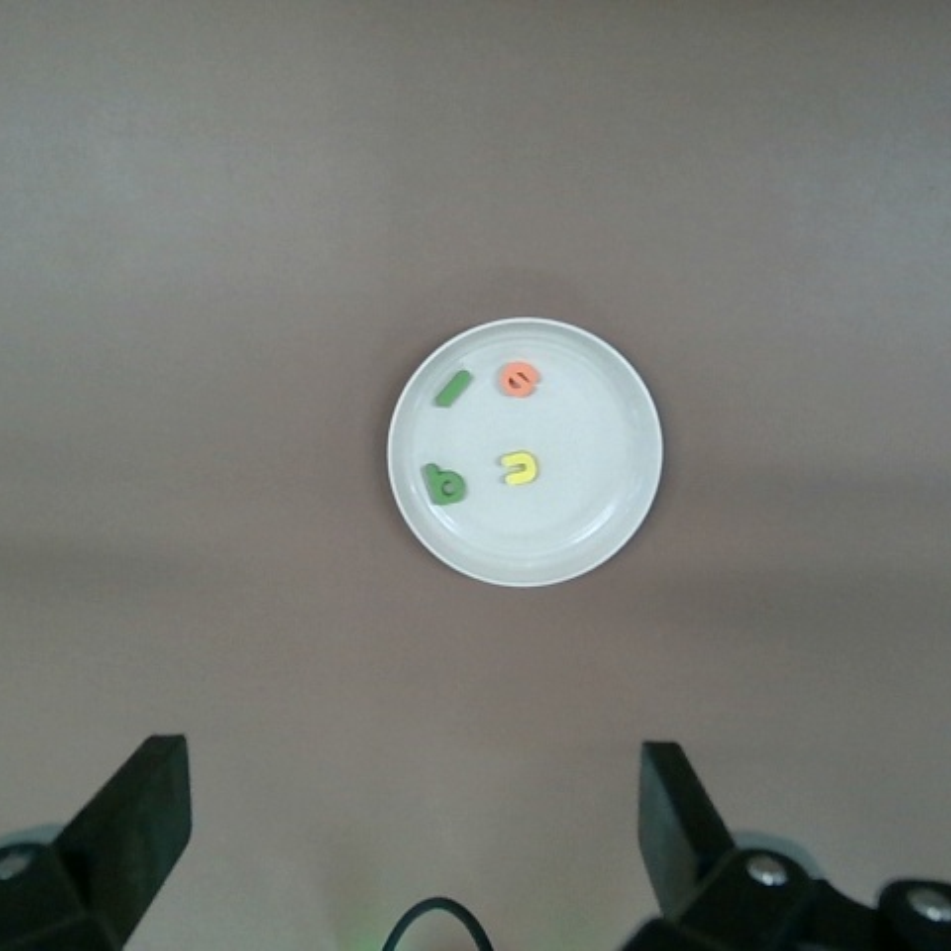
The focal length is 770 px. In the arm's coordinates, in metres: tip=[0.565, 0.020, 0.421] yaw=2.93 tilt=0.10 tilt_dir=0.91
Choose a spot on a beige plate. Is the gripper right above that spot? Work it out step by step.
Beige plate: pixel (597, 446)
Spot straight below the gripper: (476, 444)
Error right in the picture ≈ 0.089 m
Error up in the picture ≈ -0.002 m
Picture right, in the arm's axes = (cos(yaw), sin(yaw)) = (cos(2.93), sin(2.93)) = (-0.978, 0.210)
Picture up, in the arm's axes = (-sin(yaw), cos(yaw)) = (-0.210, -0.978)
Move = error right × picture right + error up × picture up = 0.089 × (-0.978, 0.210) + (-0.002) × (-0.210, -0.978) = (-0.087, 0.021) m
Goal = tip + move = (0.565, 0.020) + (-0.087, 0.021) = (0.478, 0.041) m
Length of the move = √((-0.087)² + 0.021²) = 0.089 m
Lined up (within 0.02 m)? 0.089 ≥ 0.02, so no
